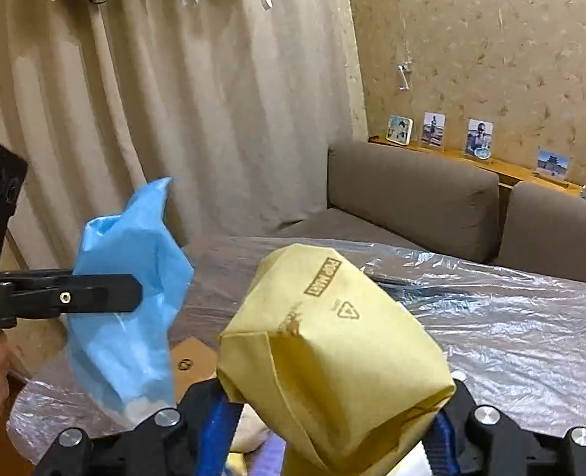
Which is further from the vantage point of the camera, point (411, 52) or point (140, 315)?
point (411, 52)

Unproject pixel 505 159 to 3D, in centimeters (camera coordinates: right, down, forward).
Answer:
(81.6, -32.7, 113.1)

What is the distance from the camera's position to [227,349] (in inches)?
3.56

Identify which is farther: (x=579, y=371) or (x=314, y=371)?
(x=579, y=371)

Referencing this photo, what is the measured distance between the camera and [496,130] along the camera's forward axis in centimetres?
112.2

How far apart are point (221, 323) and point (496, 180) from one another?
102.0 cm

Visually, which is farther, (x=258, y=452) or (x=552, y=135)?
(x=552, y=135)

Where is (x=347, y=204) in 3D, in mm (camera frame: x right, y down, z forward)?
(262, -161, 1635)

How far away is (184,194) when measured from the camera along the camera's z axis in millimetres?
1383

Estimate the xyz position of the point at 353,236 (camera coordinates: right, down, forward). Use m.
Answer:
(0.259, -0.007, 1.446)

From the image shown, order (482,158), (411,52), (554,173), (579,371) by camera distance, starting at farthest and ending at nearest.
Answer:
(411,52) → (482,158) → (554,173) → (579,371)

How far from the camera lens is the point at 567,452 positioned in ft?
0.16

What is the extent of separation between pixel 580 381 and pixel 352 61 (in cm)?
178.2

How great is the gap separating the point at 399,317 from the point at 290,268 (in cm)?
3.6

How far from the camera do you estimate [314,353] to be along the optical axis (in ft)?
0.26

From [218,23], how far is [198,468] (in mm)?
1512

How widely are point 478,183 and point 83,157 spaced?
1434mm

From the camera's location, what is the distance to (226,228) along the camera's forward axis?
61.25 inches

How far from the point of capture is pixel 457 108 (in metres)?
1.25

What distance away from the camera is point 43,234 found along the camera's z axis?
3.681 ft

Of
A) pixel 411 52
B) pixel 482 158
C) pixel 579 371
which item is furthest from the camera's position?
pixel 411 52

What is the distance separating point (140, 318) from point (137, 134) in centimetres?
126.4

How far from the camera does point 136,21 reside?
40.99 inches
